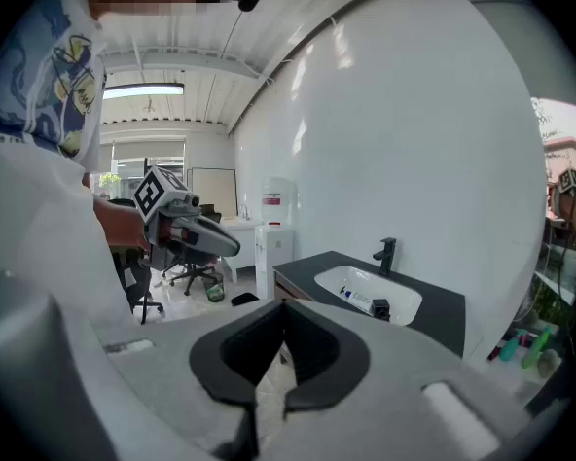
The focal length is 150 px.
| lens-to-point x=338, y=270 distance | 0.74 m. |
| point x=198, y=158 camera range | 2.99 m. |
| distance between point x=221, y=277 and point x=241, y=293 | 0.30 m. |
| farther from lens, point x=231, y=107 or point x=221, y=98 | Point x=231, y=107. |
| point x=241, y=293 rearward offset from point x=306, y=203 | 0.44 m. |
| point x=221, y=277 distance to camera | 1.60 m. |
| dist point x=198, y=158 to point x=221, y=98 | 1.48 m. |
